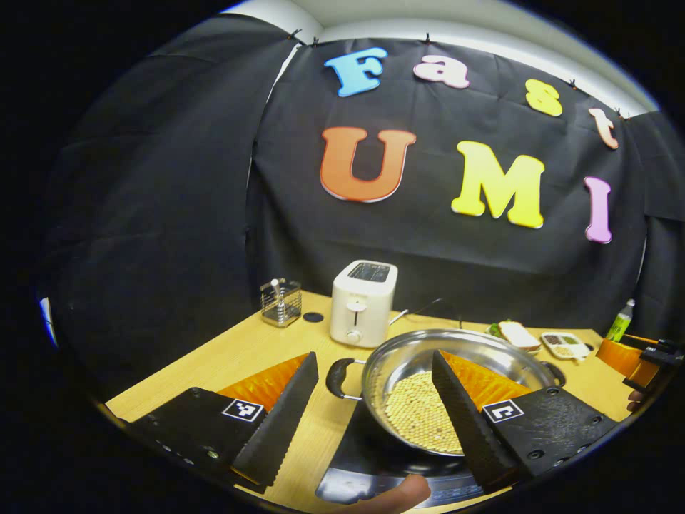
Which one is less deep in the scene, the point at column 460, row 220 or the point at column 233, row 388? The point at column 233, row 388.
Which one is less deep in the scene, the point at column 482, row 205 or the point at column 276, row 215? The point at column 482, row 205.
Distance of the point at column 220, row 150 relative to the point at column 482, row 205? Roughly 89.0 centimetres.
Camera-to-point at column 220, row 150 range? Roughly 60.8 centimetres.
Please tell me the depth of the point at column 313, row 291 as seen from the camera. Roughly 81.9 centimetres.
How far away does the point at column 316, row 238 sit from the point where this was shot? Roughly 76.4 centimetres.
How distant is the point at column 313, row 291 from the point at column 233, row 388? Roughly 74.0 centimetres.
